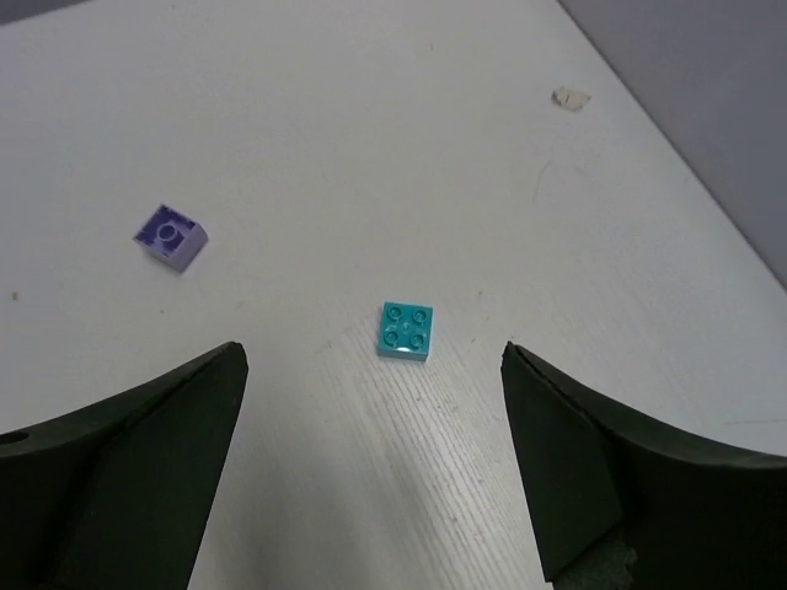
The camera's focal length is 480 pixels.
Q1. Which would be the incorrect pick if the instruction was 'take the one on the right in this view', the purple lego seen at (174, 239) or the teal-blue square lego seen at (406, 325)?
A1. the purple lego

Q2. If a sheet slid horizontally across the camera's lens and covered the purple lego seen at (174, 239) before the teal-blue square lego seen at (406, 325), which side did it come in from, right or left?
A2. left

